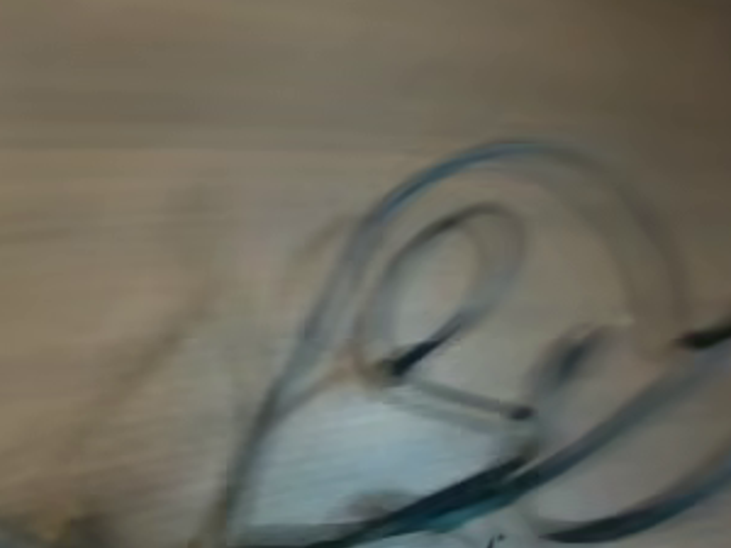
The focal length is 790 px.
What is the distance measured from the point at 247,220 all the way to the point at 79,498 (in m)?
0.138

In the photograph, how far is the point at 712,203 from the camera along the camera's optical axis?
566 millimetres

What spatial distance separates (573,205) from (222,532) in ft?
0.919

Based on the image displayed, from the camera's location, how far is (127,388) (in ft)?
0.989

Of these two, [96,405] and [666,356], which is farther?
[666,356]

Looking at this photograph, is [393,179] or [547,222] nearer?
[393,179]

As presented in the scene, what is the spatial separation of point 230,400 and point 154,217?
8.3 cm

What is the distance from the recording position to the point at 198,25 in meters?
0.349

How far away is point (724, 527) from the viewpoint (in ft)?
1.700

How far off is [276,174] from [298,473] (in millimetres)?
134

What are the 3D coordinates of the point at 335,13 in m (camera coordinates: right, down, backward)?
(-0.017, -0.128, -0.397)

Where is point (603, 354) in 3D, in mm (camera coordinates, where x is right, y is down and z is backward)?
(132, 46, -476)

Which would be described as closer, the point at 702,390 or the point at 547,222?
the point at 547,222

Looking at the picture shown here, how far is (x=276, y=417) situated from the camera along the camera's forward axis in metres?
0.341

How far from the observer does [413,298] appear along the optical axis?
1.305 feet

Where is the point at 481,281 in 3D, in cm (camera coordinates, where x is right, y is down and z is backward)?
(5.8, 0.4, -42.7)

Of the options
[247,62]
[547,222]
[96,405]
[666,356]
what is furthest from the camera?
[666,356]

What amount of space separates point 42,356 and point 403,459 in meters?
0.177

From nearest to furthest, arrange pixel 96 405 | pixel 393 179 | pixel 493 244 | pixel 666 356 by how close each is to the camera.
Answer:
pixel 96 405 → pixel 393 179 → pixel 493 244 → pixel 666 356

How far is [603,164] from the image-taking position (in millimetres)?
503

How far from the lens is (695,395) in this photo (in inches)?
20.53

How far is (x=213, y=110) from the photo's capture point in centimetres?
34.6

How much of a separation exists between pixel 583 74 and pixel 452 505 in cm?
27.2
